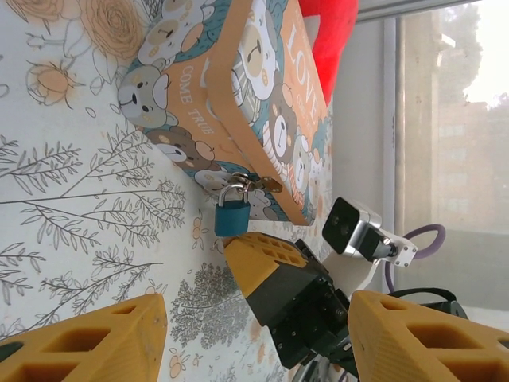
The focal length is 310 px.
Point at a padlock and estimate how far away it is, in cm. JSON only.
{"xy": [232, 212], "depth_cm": 21.6}
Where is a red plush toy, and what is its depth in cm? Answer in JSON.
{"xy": [329, 19], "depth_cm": 30.5}
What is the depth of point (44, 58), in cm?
13.4
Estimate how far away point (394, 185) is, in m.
0.780
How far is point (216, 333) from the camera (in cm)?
26.7
